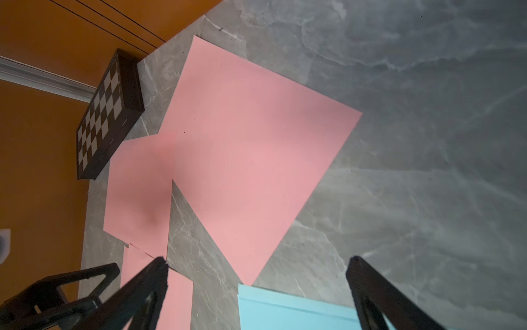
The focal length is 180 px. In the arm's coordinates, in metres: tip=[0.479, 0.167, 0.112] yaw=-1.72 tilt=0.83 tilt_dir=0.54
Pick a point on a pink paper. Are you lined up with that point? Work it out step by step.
Pink paper: pixel (262, 133)
Where the gripper would land if it went straight down: (317, 232)
Offset right in the picture ≈ -0.061 m
Offset up in the picture ≈ 0.099 m
Picture right, in the arm's axes = (cos(yaw), sin(yaw)) = (cos(-1.72), sin(-1.72)) = (-0.149, -0.989)
Picture up, in the arm's axes = (-sin(yaw), cos(yaw)) = (0.989, -0.149)
Move = offset right × picture right + offset up × picture up = -0.061 × (-0.149, -0.989) + 0.099 × (0.989, -0.149) = (0.107, 0.046) m
Goal = tip + move = (0.479, 0.167) + (0.107, 0.046) = (0.586, 0.213) m
Length of the move = √(0.107² + 0.046²) = 0.116 m
Lined up (within 0.02 m)? 0.116 ≥ 0.02, so no
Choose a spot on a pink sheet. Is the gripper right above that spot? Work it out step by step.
Pink sheet: pixel (141, 163)
Where the gripper would land if it went straight down: (317, 232)
Offset right in the picture ≈ -0.363 m
Offset up in the picture ≈ 0.086 m
Picture right, in the arm's axes = (cos(yaw), sin(yaw)) = (cos(-1.72), sin(-1.72)) = (-0.149, -0.989)
Picture up, in the arm's axes = (-sin(yaw), cos(yaw)) = (0.989, -0.149)
Move = offset right × picture right + offset up × picture up = -0.363 × (-0.149, -0.989) + 0.086 × (0.989, -0.149) = (0.139, 0.346) m
Goal = tip + move = (0.479, 0.167) + (0.139, 0.346) = (0.618, 0.513) m
Length of the move = √(0.139² + 0.346²) = 0.373 m
Lined up (within 0.02 m)? 0.373 ≥ 0.02, so no
